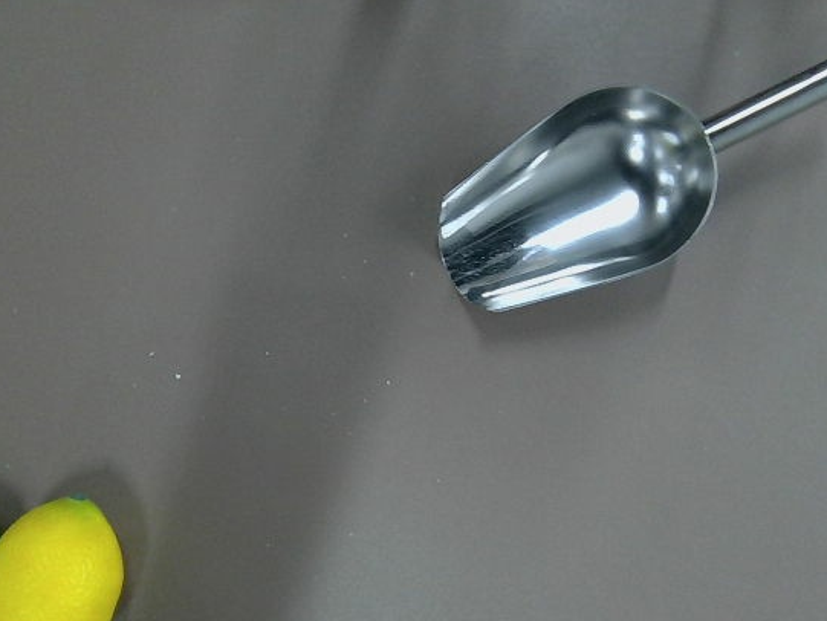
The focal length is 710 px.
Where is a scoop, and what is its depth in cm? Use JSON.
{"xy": [604, 188], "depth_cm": 37.0}
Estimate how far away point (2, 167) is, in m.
0.40
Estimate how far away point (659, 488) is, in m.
0.39
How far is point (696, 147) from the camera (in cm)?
35.4
